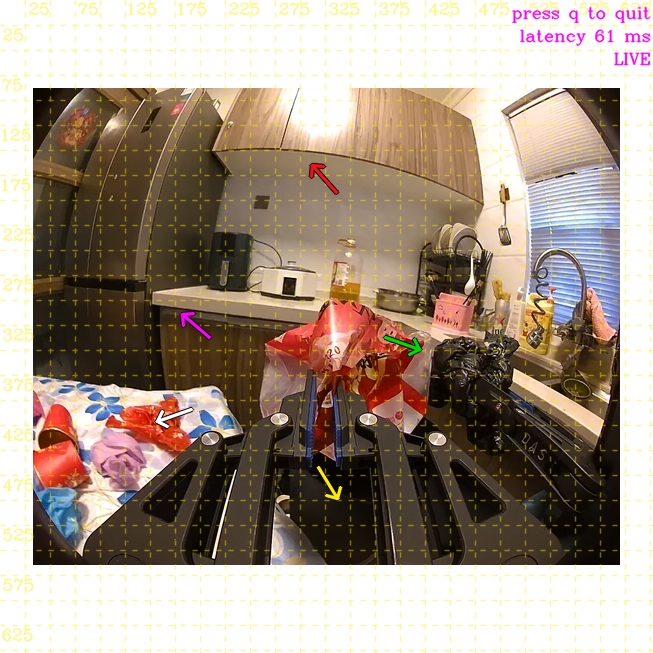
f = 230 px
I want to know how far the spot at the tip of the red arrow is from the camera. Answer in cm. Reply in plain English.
100.4 centimeters or so.
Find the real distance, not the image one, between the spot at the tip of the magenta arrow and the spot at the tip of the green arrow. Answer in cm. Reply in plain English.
My estimate is 86.1 centimeters.
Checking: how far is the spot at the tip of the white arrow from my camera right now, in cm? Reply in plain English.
24.1 centimeters, roughly.
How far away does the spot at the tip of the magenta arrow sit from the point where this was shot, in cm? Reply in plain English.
Looks like 74.7 centimeters.
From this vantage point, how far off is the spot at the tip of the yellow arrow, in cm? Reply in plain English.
I'd estimate 16.6 centimeters.
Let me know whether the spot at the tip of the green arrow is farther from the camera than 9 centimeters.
yes
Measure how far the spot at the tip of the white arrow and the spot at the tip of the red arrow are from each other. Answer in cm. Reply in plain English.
The distance is about 127.0 centimeters.
